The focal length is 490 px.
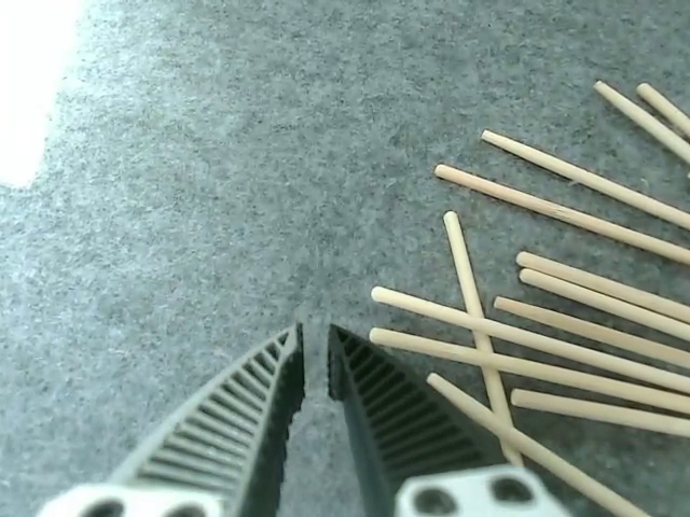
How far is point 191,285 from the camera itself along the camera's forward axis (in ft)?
0.639

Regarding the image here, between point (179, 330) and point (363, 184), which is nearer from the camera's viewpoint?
point (179, 330)

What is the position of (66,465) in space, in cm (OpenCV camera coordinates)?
(-9.5, 7.1, 16.7)

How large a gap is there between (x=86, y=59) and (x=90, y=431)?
183 mm

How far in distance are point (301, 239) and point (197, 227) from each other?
4.4 centimetres

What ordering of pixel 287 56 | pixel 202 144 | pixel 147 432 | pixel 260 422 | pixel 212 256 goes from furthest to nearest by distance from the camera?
1. pixel 287 56
2. pixel 202 144
3. pixel 212 256
4. pixel 147 432
5. pixel 260 422

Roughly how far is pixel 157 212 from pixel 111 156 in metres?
0.039

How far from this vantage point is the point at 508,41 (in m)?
0.250

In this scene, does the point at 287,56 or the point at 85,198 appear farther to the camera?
the point at 287,56

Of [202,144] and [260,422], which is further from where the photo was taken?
[202,144]

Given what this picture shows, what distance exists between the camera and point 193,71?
24.4 cm

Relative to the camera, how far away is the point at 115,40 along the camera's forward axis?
0.253m

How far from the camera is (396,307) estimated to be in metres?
0.190

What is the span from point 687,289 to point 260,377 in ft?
0.573

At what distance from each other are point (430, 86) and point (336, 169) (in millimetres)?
66

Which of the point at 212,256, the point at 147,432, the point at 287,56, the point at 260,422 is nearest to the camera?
the point at 260,422

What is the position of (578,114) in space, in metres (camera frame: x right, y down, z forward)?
(0.110, -0.068, 0.229)

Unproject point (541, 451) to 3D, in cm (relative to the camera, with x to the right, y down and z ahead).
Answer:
(6.5, 6.3, 16.1)

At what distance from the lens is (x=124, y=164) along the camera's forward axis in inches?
8.68

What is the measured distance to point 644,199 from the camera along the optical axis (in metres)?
0.203

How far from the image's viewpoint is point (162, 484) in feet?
0.259

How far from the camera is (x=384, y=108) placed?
23.2 cm

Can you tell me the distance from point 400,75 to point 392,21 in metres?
0.039
